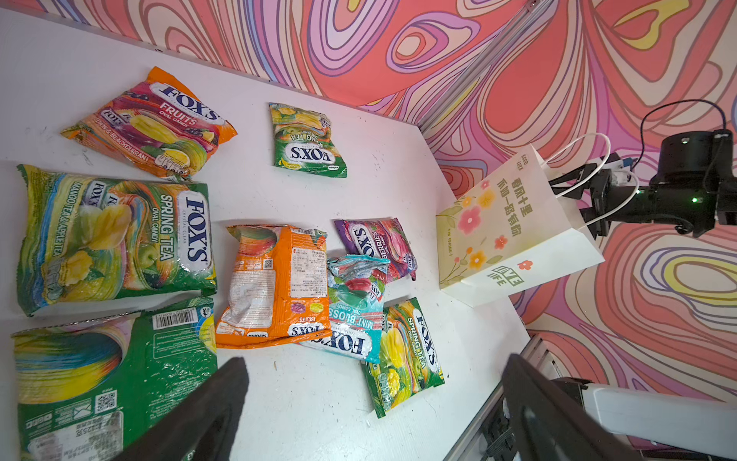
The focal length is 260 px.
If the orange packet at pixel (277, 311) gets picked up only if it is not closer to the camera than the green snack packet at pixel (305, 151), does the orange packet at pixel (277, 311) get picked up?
no

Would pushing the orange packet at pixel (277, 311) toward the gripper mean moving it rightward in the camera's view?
yes

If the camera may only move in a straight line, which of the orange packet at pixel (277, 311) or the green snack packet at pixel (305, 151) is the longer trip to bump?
the green snack packet

